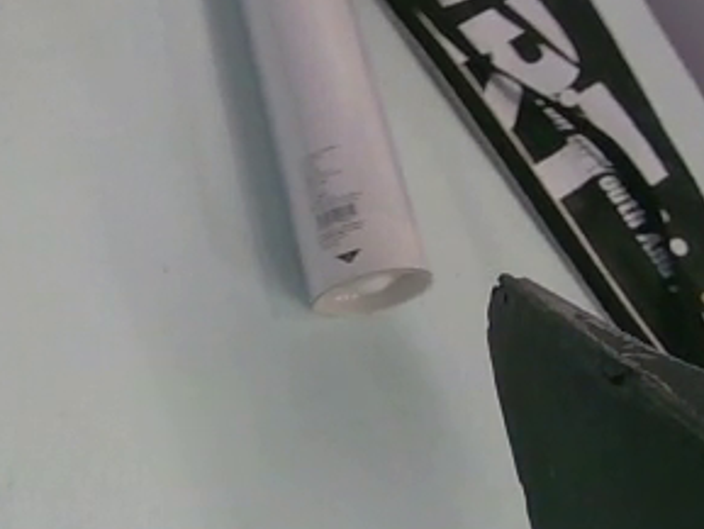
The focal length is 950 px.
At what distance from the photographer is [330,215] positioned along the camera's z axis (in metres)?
0.513

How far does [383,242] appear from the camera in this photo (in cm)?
50.4

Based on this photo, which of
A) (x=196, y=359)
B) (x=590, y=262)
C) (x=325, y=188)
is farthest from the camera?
(x=590, y=262)

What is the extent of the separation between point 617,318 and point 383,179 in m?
0.238

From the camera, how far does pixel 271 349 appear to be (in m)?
0.504

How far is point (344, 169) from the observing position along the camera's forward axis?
1.708 ft

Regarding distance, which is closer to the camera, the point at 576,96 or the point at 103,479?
the point at 103,479

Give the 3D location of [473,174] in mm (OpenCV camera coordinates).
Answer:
(81, -62, 661)

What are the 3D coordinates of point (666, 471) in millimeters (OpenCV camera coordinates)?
(29, 19, 97)

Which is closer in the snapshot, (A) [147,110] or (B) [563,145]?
(A) [147,110]

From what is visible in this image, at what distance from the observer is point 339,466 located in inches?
19.70

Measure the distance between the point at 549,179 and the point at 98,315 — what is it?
0.352 m

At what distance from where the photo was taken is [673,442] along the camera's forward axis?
0.312 feet

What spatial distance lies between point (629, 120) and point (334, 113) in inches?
11.41

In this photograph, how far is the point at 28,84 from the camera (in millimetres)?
485

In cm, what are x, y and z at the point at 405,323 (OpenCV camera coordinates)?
(3.0, 3.3, 56.8)

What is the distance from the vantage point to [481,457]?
560 millimetres

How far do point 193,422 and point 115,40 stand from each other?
226 millimetres

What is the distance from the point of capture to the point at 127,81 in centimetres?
52.4

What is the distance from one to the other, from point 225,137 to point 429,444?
20.6cm

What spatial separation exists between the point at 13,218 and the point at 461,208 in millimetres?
303

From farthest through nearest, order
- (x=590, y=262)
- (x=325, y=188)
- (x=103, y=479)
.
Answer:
1. (x=590, y=262)
2. (x=325, y=188)
3. (x=103, y=479)

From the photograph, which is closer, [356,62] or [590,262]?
[356,62]
